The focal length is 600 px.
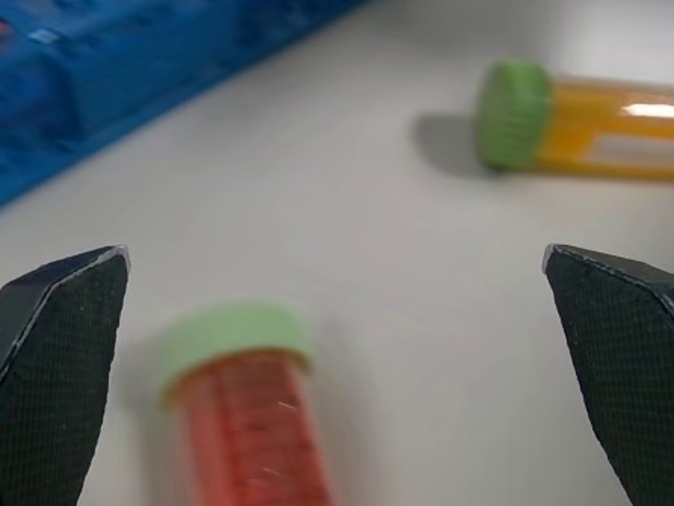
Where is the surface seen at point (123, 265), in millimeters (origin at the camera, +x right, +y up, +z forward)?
(-36, -2, 97)

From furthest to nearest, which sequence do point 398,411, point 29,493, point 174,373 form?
point 398,411 > point 174,373 > point 29,493

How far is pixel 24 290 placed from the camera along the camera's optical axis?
2.77 inches

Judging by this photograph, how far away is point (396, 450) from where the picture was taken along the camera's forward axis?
139 millimetres

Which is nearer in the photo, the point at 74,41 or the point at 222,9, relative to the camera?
the point at 74,41

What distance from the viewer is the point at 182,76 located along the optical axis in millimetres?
199

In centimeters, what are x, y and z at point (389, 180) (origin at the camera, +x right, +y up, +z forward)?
(1.6, 2.4, 19.4)

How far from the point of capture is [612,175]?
20.8 cm

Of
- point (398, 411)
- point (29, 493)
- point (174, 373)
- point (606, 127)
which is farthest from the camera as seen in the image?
point (606, 127)

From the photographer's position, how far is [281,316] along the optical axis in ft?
0.417

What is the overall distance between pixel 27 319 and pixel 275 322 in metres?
0.064

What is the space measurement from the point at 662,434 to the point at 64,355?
73mm

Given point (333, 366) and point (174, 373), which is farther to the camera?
point (333, 366)

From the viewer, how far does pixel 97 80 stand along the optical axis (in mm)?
171

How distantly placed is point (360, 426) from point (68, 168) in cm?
11.9

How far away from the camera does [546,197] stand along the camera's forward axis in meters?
0.199

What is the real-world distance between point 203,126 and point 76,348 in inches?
5.43

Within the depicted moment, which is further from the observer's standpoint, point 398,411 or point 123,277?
point 398,411

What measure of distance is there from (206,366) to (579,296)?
0.070 meters

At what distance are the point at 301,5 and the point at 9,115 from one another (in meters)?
0.126

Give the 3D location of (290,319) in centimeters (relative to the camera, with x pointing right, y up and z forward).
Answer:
(-1.0, -1.4, 12.9)

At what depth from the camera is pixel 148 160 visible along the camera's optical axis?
0.188 metres

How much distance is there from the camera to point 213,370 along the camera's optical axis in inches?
4.73
